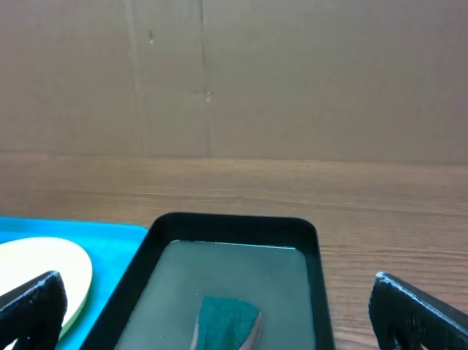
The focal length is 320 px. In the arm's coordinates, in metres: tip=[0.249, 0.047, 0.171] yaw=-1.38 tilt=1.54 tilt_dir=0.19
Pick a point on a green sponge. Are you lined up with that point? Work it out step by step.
Green sponge: pixel (229, 326)
Where the gripper would land if lowered vertically: below the picture
Offset right in the picture ≈ 0.001 m
Offset up in the picture ≈ 0.106 m
Picture right, in the arm's axes = (cos(yaw), sin(yaw)) = (cos(-1.38), sin(-1.38)) = (0.190, -0.982)
Picture up, in the arm's axes = (-sin(yaw), cos(yaw)) = (0.982, 0.190)
Move = offset right × picture right + offset up × picture up = 0.001 × (0.190, -0.982) + 0.106 × (0.982, 0.190) = (0.104, 0.019) m
Target = tip + move = (0.249, 0.047) + (0.104, 0.019) = (0.353, 0.066) m
Length of the move = √(0.104² + 0.019²) = 0.106 m
Lined up (within 0.02 m)? 0.106 ≥ 0.02, so no
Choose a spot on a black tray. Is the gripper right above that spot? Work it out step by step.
Black tray: pixel (245, 230)
Where the gripper would land if lowered vertically: below the picture
Offset right in the picture ≈ 0.024 m
Offset up in the picture ≈ 0.242 m
Picture right, in the arm's axes = (cos(yaw), sin(yaw)) = (cos(-1.38), sin(-1.38)) = (0.190, -0.982)
Picture up, in the arm's axes = (-sin(yaw), cos(yaw)) = (0.982, 0.190)
Move = offset right × picture right + offset up × picture up = 0.024 × (0.190, -0.982) + 0.242 × (0.982, 0.190) = (0.242, 0.022) m
Target = tip + move = (0.249, 0.047) + (0.242, 0.022) = (0.491, 0.069) m
Length of the move = √(0.242² + 0.022²) = 0.243 m
Lined up (within 0.02 m)? 0.243 ≥ 0.02, so no
